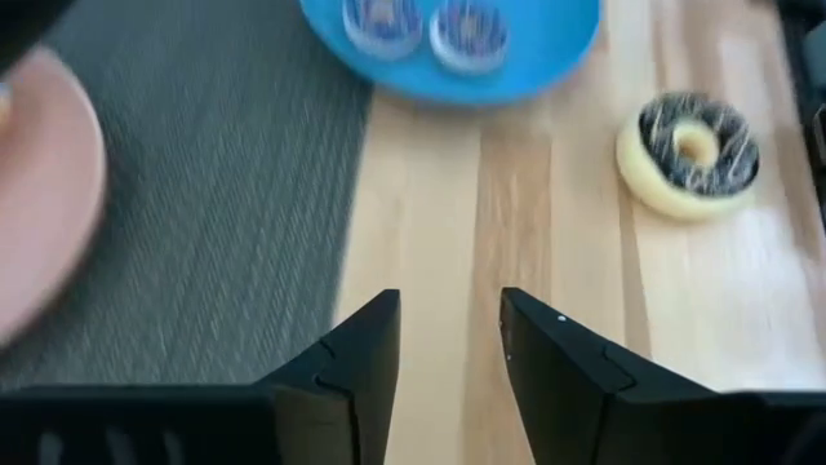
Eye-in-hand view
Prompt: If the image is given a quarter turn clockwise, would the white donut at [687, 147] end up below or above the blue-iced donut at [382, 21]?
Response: Below

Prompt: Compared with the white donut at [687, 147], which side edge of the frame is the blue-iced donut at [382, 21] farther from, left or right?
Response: Right

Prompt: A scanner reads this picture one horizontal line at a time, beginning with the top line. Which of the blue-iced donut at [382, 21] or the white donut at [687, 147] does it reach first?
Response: The blue-iced donut

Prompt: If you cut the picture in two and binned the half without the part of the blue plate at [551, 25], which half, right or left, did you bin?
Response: Left

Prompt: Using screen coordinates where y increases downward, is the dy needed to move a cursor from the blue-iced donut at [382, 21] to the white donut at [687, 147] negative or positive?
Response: Positive

